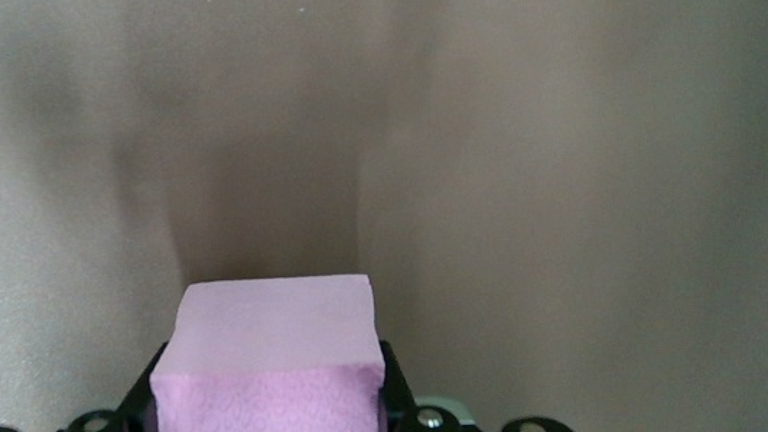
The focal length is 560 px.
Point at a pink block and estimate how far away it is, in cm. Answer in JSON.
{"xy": [267, 380], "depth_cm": 12.7}
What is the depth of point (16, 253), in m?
0.165
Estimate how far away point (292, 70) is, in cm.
18.2
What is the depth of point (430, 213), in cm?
21.8
